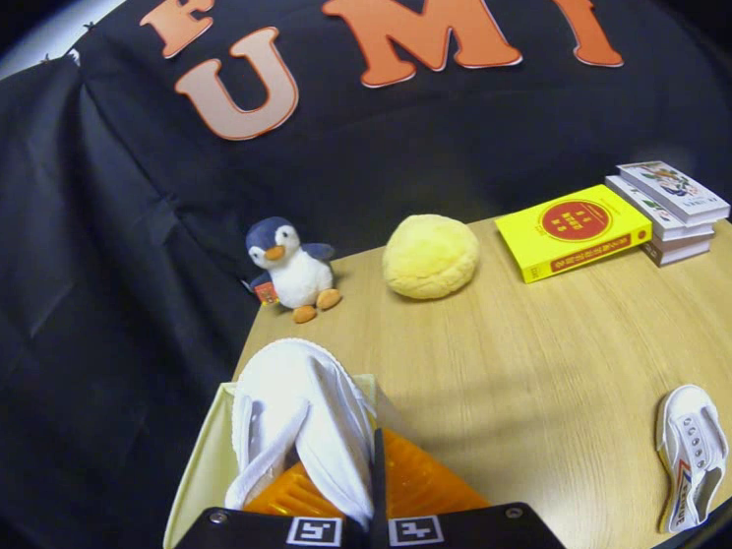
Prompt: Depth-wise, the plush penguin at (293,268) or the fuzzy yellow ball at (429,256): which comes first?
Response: the fuzzy yellow ball

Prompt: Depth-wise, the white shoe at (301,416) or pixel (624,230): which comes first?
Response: the white shoe at (301,416)

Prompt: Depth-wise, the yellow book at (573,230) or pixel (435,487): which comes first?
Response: pixel (435,487)

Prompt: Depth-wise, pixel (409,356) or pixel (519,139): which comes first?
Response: pixel (409,356)

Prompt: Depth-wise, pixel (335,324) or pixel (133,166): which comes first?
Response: pixel (335,324)

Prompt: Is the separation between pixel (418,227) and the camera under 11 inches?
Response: no

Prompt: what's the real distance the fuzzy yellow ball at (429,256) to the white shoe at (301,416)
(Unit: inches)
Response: 15.8 inches

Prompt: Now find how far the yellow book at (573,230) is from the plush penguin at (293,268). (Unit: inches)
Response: 19.7 inches

